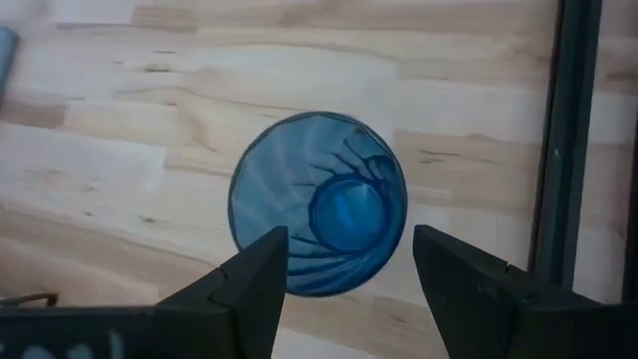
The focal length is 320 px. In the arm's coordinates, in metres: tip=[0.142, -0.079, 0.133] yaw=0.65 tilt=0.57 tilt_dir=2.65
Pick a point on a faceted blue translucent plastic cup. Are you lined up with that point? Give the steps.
Faceted blue translucent plastic cup: pixel (319, 203)
Spot straight below the gripper: (366, 234)
Error right in the image ≈ -0.023 m
Error up in the image ≈ 0.015 m
Image right, in the arm's axes = (cos(yaw), sin(yaw)) = (cos(0.65), sin(0.65)) = (0.796, 0.605)
Image up, in the arm's axes = (-sin(yaw), cos(yaw)) = (-0.605, 0.796)
Move = error right × image right + error up × image up = -0.023 × (0.796, 0.605) + 0.015 × (-0.605, 0.796) = (-0.027, -0.002) m
New position = tip + move = (0.142, -0.079) + (-0.027, -0.002) = (0.115, -0.081) m
Length of the move = √((-0.027)² + (-0.002)²) = 0.027 m
Lined up (within 0.02 m)? 0.027 ≥ 0.02, so no
